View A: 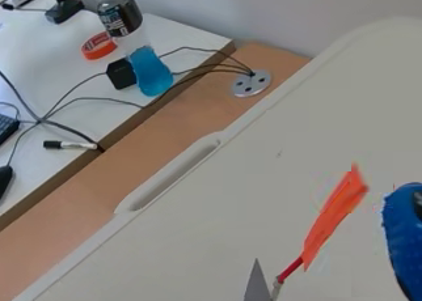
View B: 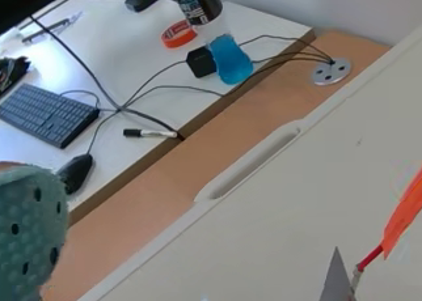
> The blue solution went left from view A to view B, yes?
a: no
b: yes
a
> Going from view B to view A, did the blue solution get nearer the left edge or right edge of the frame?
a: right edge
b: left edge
b
